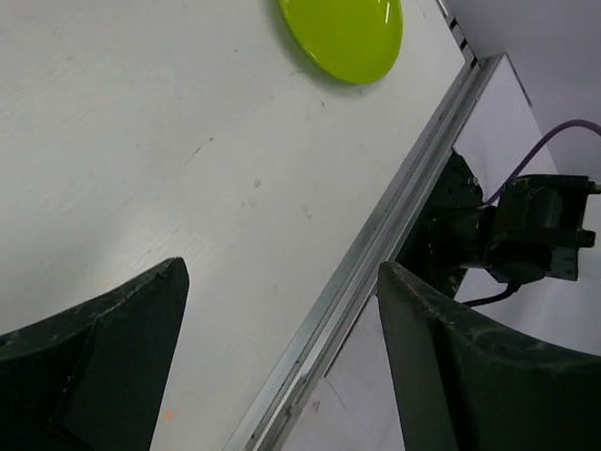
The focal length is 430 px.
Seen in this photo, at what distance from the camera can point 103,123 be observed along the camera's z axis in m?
0.253

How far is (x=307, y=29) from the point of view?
34.8cm

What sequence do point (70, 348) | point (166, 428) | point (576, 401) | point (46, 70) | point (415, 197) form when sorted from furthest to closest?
point (415, 197) → point (166, 428) → point (46, 70) → point (70, 348) → point (576, 401)

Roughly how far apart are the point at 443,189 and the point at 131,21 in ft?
1.114

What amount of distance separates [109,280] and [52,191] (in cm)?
6.0

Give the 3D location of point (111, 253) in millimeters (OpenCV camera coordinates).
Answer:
(-113, 17, 254)

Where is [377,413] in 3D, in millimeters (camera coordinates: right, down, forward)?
(70, 171, 389)

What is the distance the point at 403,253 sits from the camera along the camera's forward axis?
0.417m

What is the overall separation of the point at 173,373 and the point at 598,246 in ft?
1.029

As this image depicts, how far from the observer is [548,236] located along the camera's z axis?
0.329m

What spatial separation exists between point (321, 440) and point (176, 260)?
10.63 inches

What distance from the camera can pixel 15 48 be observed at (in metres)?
0.226

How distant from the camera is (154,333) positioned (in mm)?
116

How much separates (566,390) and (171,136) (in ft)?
0.885

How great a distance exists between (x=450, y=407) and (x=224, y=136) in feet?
0.851

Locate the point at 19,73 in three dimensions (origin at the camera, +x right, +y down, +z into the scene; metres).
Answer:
(-0.152, -0.082, 0.226)

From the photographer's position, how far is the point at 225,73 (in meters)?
0.306

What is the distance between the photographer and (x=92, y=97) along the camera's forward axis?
0.817 ft

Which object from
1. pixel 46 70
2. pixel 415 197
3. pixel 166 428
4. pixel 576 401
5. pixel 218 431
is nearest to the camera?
pixel 576 401

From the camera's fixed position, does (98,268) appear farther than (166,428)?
No

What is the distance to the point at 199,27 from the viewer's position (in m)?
0.294

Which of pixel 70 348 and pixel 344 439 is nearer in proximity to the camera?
pixel 70 348

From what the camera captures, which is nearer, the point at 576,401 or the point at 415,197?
the point at 576,401
